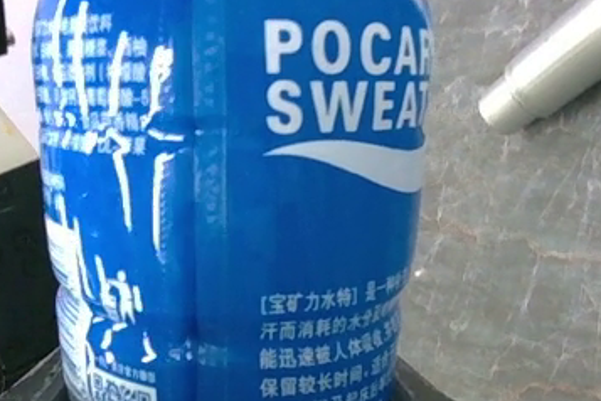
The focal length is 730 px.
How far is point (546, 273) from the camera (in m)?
0.301
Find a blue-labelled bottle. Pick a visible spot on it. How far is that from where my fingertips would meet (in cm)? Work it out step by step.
Where the fingertips would meet: at (222, 352), depth ~ 15.0 cm
Blue-labelled bottle: at (231, 41), depth ~ 8.2 cm
Ahead = object depth - fingertip depth = 8.2 - 15.0 = -6.8 cm
Right of the fingertips ~ 0.2 cm
Down from the fingertips ~ -4.2 cm
Total distance = sqrt(ahead**2 + right**2 + down**2) = sqrt((-6.8)**2 + 0.2**2 + (-4.2)**2) = 8.0 cm
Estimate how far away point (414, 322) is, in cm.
36.9
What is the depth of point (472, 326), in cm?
33.1
